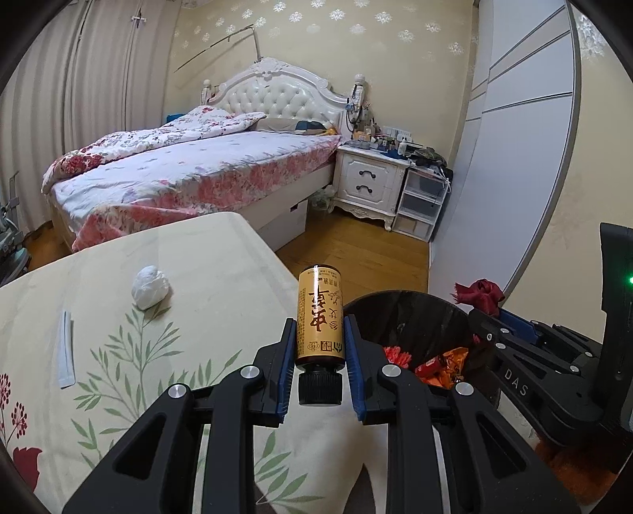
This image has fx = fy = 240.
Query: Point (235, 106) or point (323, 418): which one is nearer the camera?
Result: point (323, 418)
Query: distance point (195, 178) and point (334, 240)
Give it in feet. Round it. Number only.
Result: 4
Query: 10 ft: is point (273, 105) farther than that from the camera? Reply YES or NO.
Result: NO
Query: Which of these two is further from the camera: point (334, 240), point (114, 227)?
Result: point (334, 240)
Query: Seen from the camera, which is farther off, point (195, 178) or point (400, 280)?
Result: point (400, 280)
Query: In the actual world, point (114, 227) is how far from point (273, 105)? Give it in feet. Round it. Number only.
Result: 7
